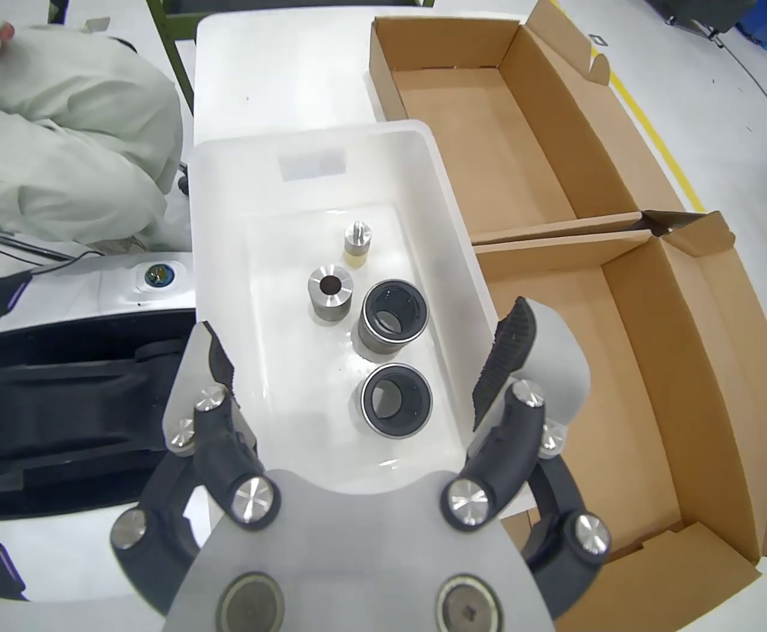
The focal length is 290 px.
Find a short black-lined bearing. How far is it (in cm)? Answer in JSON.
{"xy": [395, 395], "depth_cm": 23.2}
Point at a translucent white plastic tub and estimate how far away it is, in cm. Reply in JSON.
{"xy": [294, 191], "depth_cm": 28.6}
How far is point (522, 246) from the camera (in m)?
0.253
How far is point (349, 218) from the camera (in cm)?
32.2
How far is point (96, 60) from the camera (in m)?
0.413
